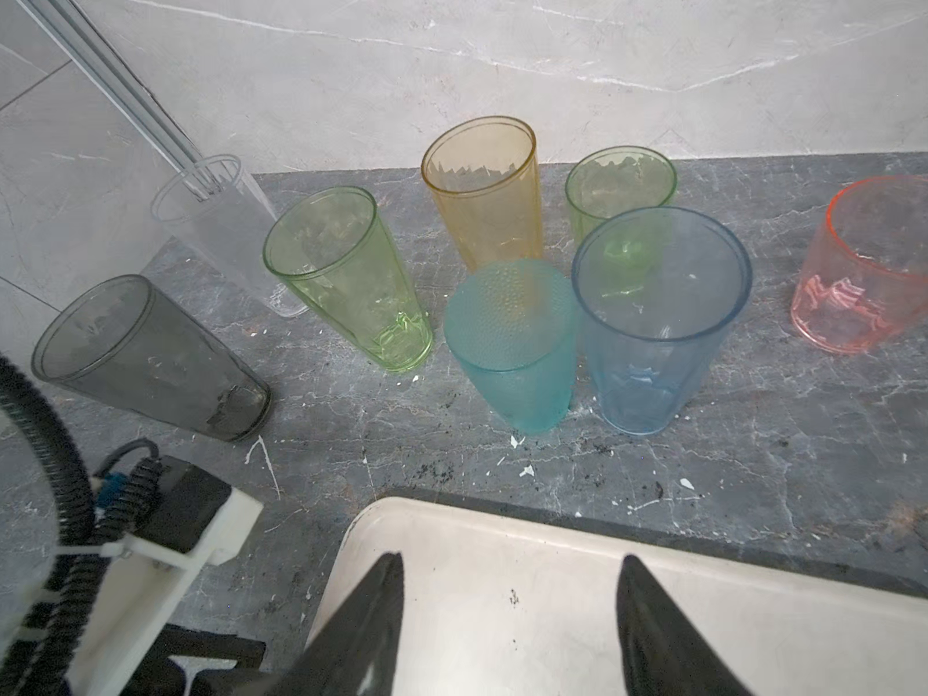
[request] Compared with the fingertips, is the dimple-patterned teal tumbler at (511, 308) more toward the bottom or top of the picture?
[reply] top
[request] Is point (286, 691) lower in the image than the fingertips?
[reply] yes
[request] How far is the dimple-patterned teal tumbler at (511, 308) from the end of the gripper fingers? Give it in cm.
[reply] 15.5
